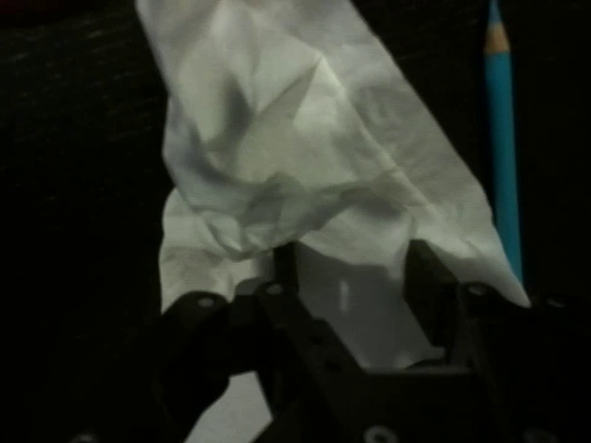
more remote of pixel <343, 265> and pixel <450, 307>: pixel <343, 265>
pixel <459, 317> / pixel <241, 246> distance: 0.067m
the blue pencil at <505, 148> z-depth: 0.159m
